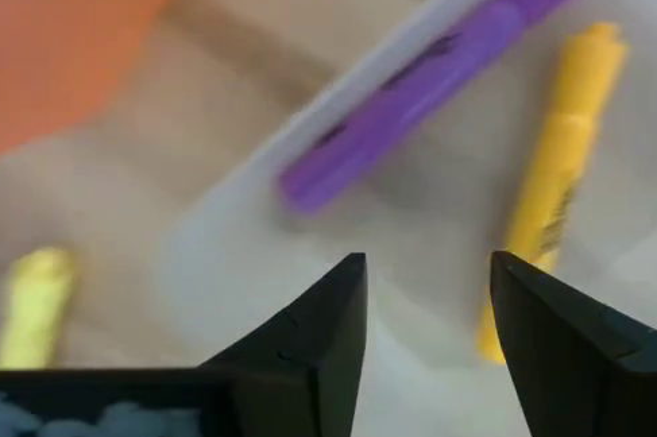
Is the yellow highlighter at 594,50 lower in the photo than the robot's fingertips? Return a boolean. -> False.
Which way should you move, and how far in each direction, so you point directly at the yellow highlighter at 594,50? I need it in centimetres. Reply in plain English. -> Translate 5.3 cm right and 5.2 cm up.
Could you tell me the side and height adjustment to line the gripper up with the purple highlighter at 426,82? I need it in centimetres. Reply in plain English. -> About 0.0 cm left and 4.2 cm up.
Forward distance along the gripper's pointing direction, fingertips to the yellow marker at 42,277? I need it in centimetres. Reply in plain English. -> The yellow marker at 42,277: 4.3 cm.
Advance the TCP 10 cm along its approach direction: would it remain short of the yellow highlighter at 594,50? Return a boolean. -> False
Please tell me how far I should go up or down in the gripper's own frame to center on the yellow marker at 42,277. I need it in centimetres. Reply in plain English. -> Looks like 2.6 cm down.
